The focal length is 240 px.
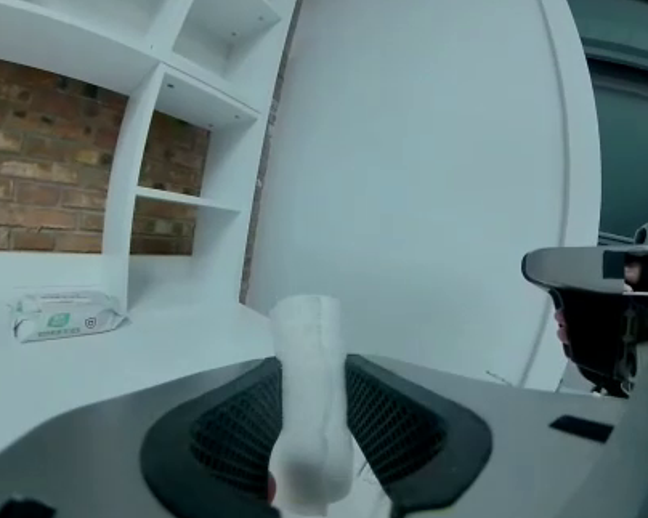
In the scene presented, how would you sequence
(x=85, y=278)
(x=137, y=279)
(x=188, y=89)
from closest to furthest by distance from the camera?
(x=188, y=89) → (x=85, y=278) → (x=137, y=279)

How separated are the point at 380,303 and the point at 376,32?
0.988m

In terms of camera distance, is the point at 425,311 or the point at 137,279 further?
the point at 425,311

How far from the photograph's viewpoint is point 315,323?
10.5 cm

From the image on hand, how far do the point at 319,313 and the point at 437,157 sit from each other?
69.8cm

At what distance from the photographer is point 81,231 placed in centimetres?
45.8

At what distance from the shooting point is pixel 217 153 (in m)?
0.622

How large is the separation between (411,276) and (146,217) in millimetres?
806

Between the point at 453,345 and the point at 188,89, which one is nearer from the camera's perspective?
the point at 188,89

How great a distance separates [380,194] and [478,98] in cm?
41.6

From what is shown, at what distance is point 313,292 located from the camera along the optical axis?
2.816 ft

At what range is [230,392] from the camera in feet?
0.225

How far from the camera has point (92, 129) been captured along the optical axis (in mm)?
414

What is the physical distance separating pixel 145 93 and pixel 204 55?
0.370 m

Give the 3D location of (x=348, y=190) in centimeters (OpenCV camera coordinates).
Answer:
(8.4, -22.8, 78.0)

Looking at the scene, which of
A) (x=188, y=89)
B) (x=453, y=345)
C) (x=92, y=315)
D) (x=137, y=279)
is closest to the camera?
(x=92, y=315)

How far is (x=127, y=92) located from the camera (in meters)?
0.406

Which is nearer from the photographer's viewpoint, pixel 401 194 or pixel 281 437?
pixel 281 437

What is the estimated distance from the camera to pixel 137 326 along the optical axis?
14.19 inches

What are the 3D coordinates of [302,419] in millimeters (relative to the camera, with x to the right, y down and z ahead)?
(-8, 68, 93)

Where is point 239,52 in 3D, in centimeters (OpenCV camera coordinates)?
(-25.7, -65.4, 58.4)

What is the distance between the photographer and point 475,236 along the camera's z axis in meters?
0.595

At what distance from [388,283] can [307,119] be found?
0.686 m
